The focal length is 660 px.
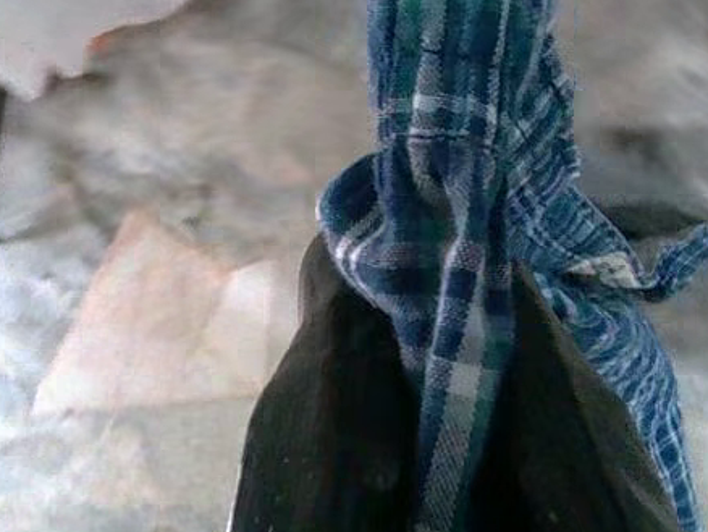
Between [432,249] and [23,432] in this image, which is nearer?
[432,249]

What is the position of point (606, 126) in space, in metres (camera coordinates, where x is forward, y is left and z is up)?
(0.706, -0.279, 0.153)

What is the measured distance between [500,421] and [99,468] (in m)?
0.952

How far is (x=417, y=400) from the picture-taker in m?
0.063

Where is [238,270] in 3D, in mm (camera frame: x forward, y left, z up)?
(858, 149, -5)

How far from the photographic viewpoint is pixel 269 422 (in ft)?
0.212

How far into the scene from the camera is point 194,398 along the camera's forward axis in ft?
2.823

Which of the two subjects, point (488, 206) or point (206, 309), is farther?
point (206, 309)

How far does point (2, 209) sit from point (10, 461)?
1.248 feet

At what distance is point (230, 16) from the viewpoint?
91.4 cm

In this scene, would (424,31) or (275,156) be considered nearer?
(424,31)

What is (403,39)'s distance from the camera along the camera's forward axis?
0.069 metres

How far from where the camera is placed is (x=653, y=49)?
0.703 m

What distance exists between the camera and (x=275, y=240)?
84.3cm

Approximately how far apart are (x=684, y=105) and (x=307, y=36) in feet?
1.561

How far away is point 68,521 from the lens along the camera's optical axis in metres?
0.917

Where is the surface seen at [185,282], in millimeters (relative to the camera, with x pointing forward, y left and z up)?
(888, 226, -21)

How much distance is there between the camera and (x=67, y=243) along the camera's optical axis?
0.980m

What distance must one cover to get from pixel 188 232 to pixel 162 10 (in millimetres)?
297

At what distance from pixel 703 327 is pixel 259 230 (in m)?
0.524
